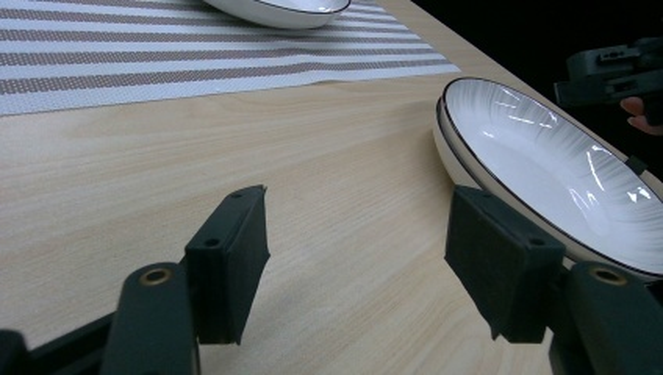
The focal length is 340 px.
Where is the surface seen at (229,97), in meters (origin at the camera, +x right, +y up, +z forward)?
(-0.064, 0.057, 0.212)

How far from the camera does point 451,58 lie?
1.383ft

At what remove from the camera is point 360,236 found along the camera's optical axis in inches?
6.93

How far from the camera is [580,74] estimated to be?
27.8cm

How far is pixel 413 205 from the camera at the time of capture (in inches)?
8.20

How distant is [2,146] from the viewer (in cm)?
13.8

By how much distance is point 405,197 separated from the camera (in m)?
0.210

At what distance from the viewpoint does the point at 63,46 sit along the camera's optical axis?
0.189 m

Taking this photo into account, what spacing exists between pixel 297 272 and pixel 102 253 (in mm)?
75

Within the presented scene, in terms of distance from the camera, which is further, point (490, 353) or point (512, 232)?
point (490, 353)

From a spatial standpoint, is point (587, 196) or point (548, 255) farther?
point (587, 196)

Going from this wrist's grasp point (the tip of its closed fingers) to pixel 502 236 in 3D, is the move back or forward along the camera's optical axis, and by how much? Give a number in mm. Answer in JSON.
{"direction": "back", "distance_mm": 40}

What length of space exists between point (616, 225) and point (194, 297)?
0.968 feet

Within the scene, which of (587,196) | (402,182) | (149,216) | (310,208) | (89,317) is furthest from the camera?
(587,196)

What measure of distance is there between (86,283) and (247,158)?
92 mm

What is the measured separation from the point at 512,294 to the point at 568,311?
1.0 cm

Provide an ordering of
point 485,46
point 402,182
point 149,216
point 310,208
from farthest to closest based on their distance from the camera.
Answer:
point 485,46
point 402,182
point 310,208
point 149,216

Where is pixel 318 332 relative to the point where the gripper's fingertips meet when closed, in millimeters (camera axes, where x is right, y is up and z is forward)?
(-15, -50, 21)

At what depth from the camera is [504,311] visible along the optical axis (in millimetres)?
73

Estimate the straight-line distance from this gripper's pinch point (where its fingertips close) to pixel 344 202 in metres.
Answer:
0.075

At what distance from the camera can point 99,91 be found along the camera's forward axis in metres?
0.176

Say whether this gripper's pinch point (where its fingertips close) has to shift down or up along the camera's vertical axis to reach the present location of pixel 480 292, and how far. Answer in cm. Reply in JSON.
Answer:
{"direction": "down", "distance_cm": 1.8}

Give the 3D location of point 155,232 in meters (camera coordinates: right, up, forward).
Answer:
(-0.072, -0.018, 0.138)

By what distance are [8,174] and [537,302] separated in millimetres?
181

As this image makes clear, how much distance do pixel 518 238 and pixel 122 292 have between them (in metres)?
0.078

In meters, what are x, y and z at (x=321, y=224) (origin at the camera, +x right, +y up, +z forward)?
(-0.005, -0.018, 0.172)

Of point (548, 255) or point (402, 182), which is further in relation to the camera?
point (402, 182)
